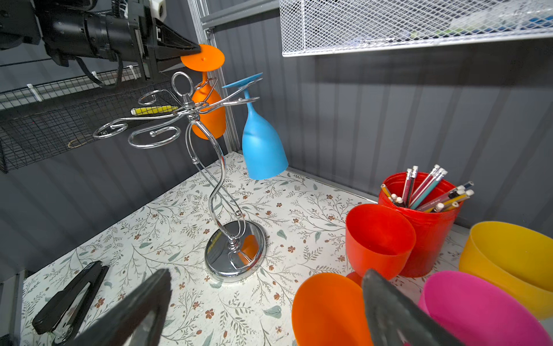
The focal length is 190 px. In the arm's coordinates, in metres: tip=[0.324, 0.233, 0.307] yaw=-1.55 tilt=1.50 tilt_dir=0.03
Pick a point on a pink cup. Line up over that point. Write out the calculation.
Pink cup: pixel (469, 306)
Spot straight below the gripper: below the picture
Error right in the picture ≈ 0.200 m
Error up in the picture ≈ 0.049 m
Picture right, in the arm's axes = (cos(yaw), sin(yaw)) = (cos(-1.55), sin(-1.55)) = (0.021, -1.000)
Picture up, in the arm's axes = (-sin(yaw), cos(yaw)) = (1.000, 0.021)
Move = error right · picture right + error up · picture up = 0.200 · (0.021, -1.000) + 0.049 · (1.000, 0.021) = (0.053, -0.199) m
Goal = tip + move = (0.324, 0.233) + (0.053, -0.199) = (0.377, 0.034) m
Length of the move = √(0.053² + (-0.199)²) = 0.206 m
Lined up already (within 0.02 m)? 0.206 ≥ 0.02, so no
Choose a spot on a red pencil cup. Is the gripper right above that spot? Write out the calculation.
Red pencil cup: pixel (433, 225)
Spot straight below the gripper: below the picture
Error right in the picture ≈ 0.233 m
Error up in the picture ≈ 0.148 m
Picture right, in the arm's axes = (cos(yaw), sin(yaw)) = (cos(-1.55), sin(-1.55)) = (0.021, -1.000)
Picture up, in the arm's axes = (-sin(yaw), cos(yaw)) = (1.000, 0.021)
Move = error right · picture right + error up · picture up = 0.233 · (0.021, -1.000) + 0.148 · (1.000, 0.021) = (0.153, -0.230) m
Goal = tip + move = (0.324, 0.233) + (0.153, -0.230) = (0.477, 0.003) m
Length of the move = √(0.153² + (-0.230)²) = 0.276 m
Lined up (within 0.02 m)? 0.276 ≥ 0.02, so no
